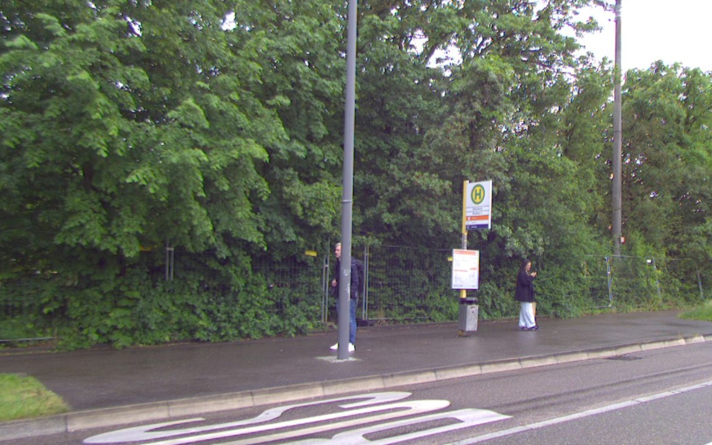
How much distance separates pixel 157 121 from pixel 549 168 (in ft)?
35.7

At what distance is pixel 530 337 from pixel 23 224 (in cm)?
972

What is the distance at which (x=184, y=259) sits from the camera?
508 inches

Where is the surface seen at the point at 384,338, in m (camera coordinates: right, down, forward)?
(0.60, 2.33, 12.70)

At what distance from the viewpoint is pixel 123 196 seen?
34.5 ft

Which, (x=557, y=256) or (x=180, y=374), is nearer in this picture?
(x=180, y=374)

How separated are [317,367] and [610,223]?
69.9ft

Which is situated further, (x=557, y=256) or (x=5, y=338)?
(x=557, y=256)

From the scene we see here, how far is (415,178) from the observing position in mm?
14306

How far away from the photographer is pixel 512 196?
19912 millimetres

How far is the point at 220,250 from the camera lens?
463 inches

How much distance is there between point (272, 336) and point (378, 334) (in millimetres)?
2287

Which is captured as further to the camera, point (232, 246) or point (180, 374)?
point (232, 246)

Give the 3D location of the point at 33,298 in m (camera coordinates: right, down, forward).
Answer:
(-5.51, 1.29, 11.32)

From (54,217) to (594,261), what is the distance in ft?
52.7

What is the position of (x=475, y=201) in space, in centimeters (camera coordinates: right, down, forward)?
(264, -44, 1339)

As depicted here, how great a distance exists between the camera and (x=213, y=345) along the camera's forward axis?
1204 cm

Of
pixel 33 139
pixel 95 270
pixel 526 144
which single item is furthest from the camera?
pixel 526 144

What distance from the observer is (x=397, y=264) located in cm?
1702

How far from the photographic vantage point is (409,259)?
55.4ft

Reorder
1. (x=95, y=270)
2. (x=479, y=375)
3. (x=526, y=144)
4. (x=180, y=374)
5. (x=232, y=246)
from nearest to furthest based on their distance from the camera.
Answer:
1. (x=180, y=374)
2. (x=479, y=375)
3. (x=95, y=270)
4. (x=232, y=246)
5. (x=526, y=144)

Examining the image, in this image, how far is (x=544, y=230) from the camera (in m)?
17.6

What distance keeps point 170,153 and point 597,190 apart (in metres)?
16.8
